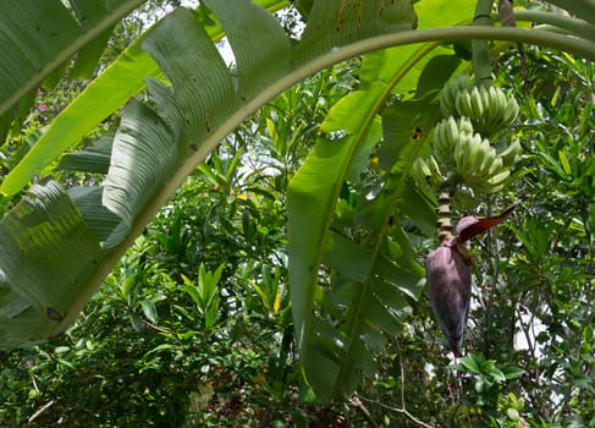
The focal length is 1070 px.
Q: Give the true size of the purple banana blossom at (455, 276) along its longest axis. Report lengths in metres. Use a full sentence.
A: At full length, the purple banana blossom at (455, 276) measures close to 0.33 m.
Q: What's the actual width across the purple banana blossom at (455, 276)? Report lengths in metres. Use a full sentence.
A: A gripper closing on the purple banana blossom at (455, 276) needs an opening of about 0.11 m.
